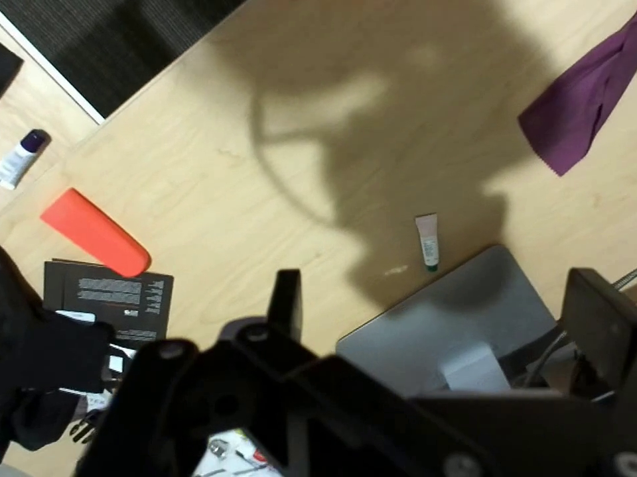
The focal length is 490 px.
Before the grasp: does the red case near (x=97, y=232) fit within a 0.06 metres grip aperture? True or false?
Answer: true
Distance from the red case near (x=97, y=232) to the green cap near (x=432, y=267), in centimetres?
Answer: 36 centimetres
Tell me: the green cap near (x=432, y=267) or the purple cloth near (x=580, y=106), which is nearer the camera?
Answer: the purple cloth
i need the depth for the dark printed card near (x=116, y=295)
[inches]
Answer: 21 inches
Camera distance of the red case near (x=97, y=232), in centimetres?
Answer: 48 centimetres
